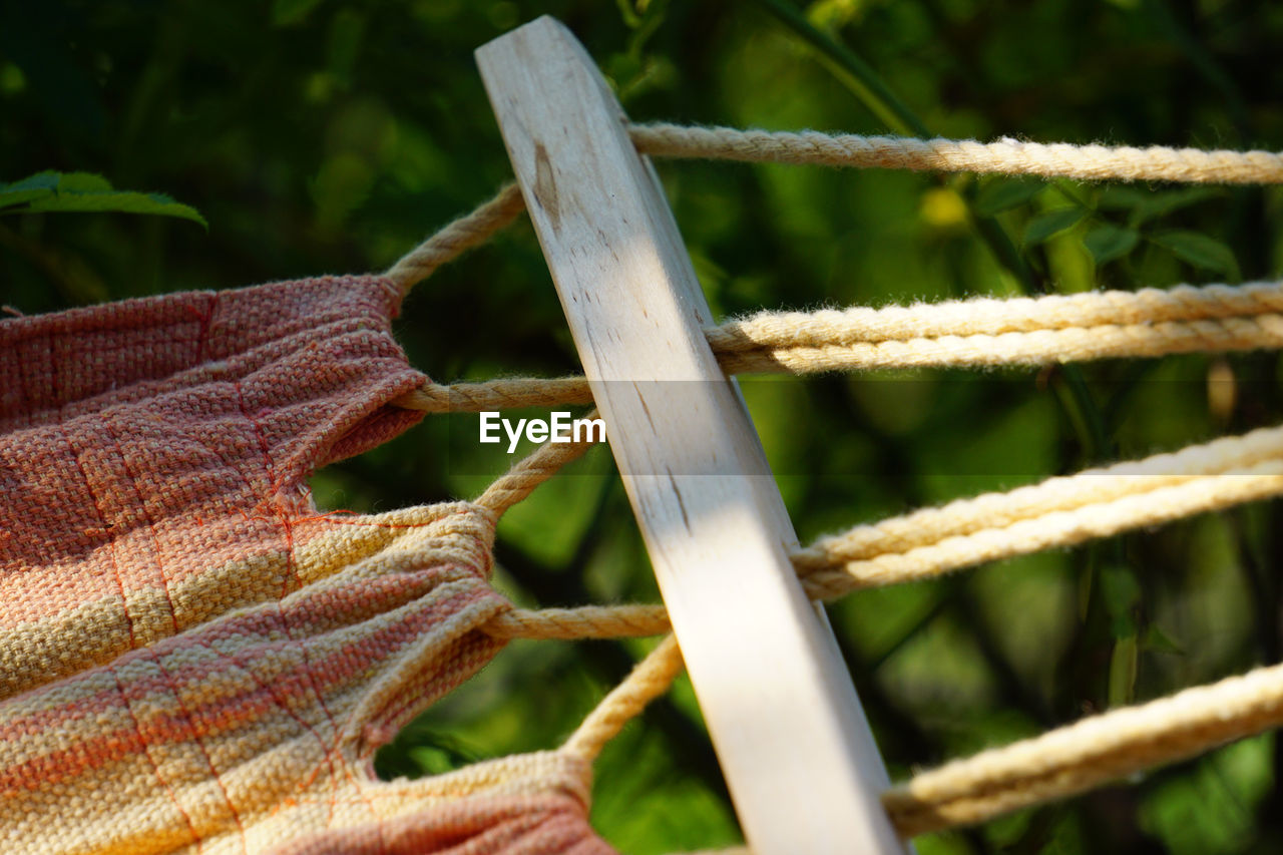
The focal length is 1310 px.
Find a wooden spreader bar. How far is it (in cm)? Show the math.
Position in the image: (688, 461)
Endpoints: (527, 24), (842, 853)
Span in pixels = √((842 − 527)² + (853 − 24)²) = 887 px
True span ≈ 25.0 cm
Depth = focal length × true span / span in pixels = 1310 × 25.0 / 887 = 36.9 cm
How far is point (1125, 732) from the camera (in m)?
0.316
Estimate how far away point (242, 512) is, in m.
0.406
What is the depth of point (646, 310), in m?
0.391
